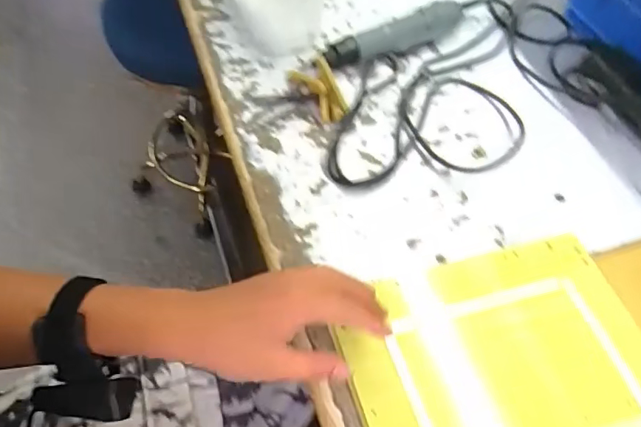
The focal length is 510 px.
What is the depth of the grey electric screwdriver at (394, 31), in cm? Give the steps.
Edge pixels: (328, 64), (463, 11)
True size parallel to the image plane ≈ 17.2 cm
Apparent size = sqrt((463 - 328)^2 + (64 - 11)^2) = 145 px
Distance = focal length * true size / apparent size = 510 * 17.2 / 145 = 60.5 cm
